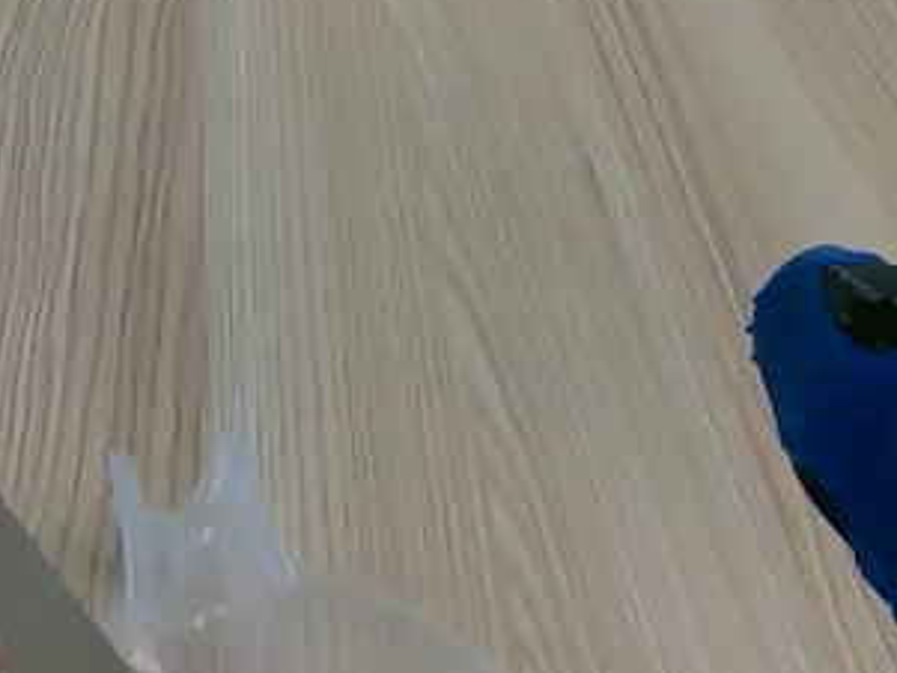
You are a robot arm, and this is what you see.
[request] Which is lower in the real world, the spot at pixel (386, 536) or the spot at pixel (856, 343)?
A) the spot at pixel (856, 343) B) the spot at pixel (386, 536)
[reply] B
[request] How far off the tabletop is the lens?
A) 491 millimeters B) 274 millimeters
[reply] B
